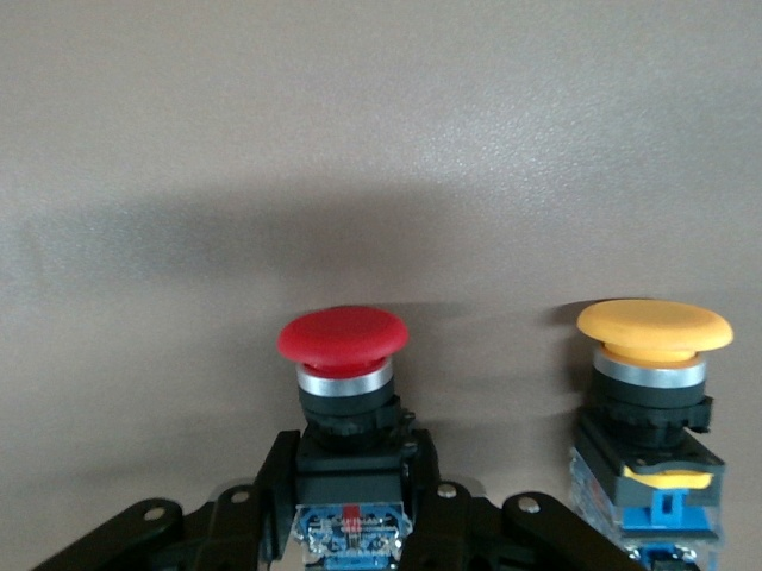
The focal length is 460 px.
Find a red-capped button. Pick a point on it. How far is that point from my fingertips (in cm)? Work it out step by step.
Where the fingertips would meet: at (353, 454), depth: about 16.4 cm
Red-capped button: at (345, 342), depth: about 13.2 cm
Ahead = object depth - fingertip depth = 13.2 - 16.4 = -3.2 cm
Right of the fingertips: about 0.0 cm
Down from the fingertips: about -4.4 cm
Distance = sqrt(ahead^2 + right^2 + down^2) = sqrt((-3.2)^2 + 0.0^2 + (-4.4)^2) = 5.4 cm
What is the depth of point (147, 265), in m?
0.15
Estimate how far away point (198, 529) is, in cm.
11.0
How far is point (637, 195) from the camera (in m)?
0.14
